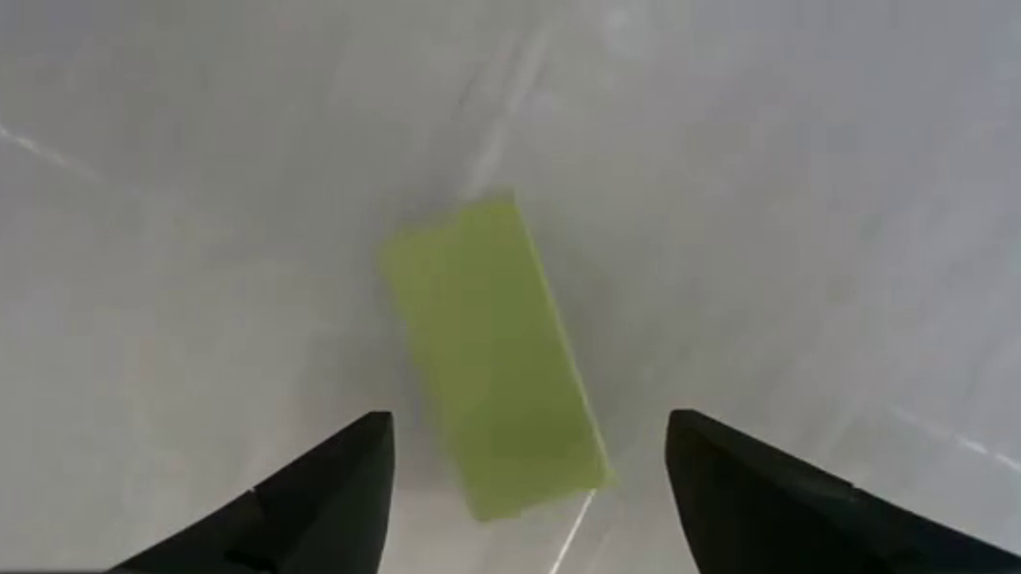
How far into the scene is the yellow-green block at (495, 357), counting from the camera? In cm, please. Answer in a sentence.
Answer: The yellow-green block at (495, 357) is at a depth of 12.1 cm.
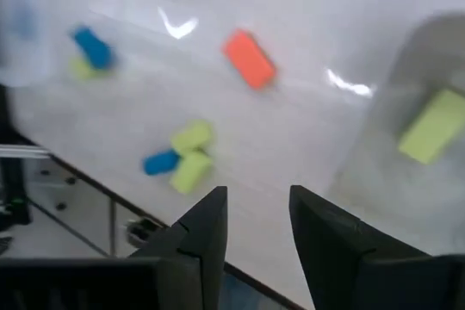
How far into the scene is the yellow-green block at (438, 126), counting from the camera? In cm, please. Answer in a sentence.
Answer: The yellow-green block at (438, 126) is at a depth of 23.1 cm.
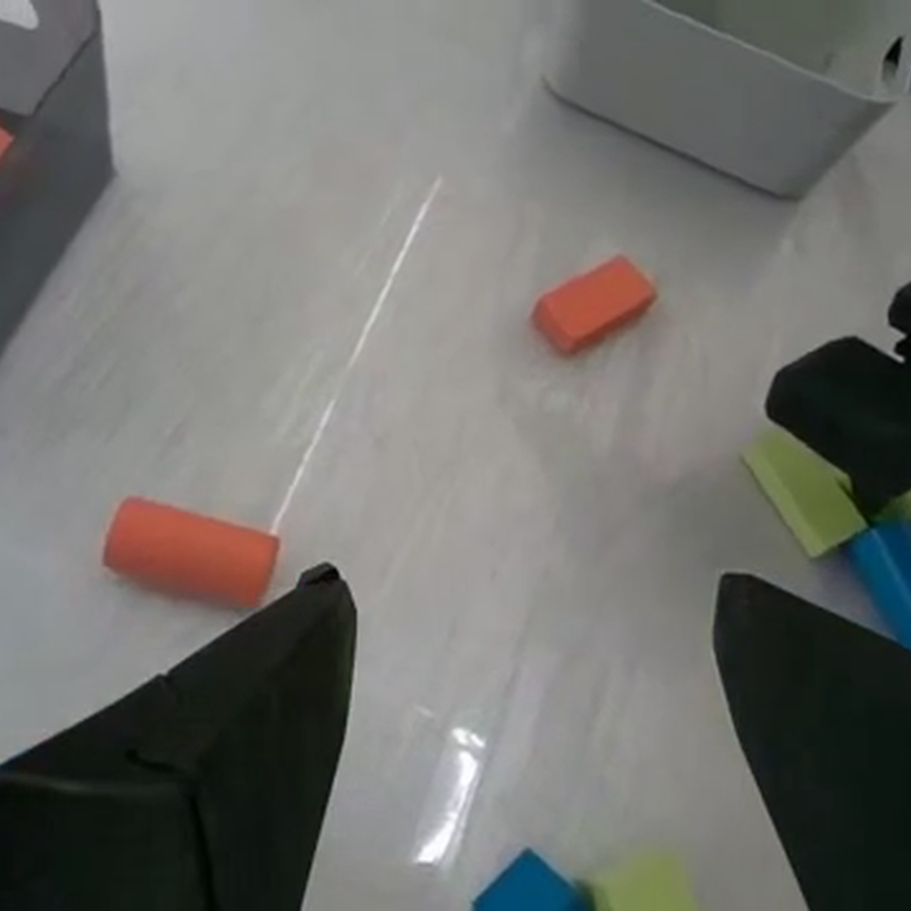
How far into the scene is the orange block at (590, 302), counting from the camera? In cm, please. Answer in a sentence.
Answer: The orange block at (590, 302) is at a depth of 40.8 cm.
